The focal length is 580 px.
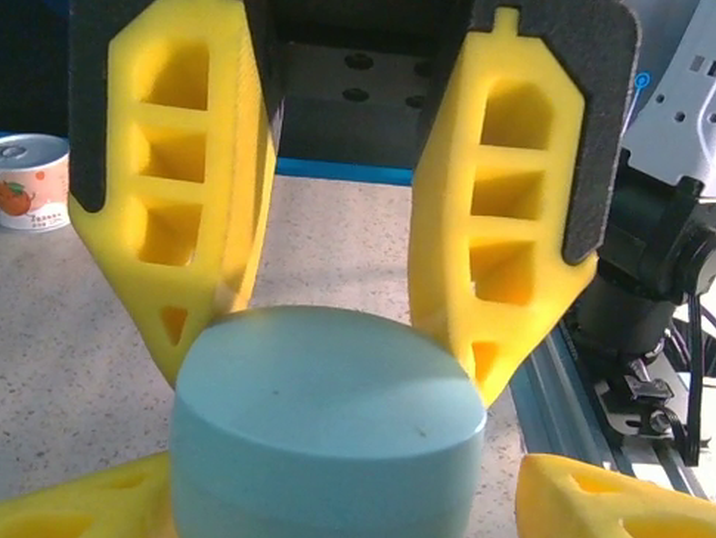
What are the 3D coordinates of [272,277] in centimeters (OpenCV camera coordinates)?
(-7.2, 0.7, 48.6)

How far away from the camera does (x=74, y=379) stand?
0.372 meters

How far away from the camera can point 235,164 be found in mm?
88

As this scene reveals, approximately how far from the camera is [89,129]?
8.5cm

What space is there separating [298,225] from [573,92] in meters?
0.483

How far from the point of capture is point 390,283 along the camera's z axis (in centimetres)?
49.5

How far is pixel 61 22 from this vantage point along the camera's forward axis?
0.626 meters

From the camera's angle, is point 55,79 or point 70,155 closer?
point 70,155

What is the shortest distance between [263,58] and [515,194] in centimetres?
5.2

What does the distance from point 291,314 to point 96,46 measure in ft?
0.162

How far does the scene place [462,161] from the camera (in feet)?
0.288

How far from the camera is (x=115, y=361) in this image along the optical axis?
38.8 centimetres

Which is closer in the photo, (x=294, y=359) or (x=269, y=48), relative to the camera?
(x=294, y=359)

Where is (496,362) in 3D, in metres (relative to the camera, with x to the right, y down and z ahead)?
(0.022, 0.015, 0.093)

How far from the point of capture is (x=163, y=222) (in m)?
0.093

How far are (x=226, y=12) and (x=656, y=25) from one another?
675 mm

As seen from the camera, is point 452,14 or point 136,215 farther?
point 452,14

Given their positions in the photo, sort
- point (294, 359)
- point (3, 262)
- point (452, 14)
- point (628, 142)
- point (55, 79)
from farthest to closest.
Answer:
point (55, 79) → point (3, 262) → point (628, 142) → point (452, 14) → point (294, 359)

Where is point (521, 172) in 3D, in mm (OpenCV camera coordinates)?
(25, -15, 89)

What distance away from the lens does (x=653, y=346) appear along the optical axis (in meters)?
0.416

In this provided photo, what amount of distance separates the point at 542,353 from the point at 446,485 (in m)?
0.396

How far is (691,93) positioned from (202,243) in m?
0.343

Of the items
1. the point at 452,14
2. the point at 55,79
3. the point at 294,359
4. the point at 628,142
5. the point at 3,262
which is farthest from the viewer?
the point at 55,79
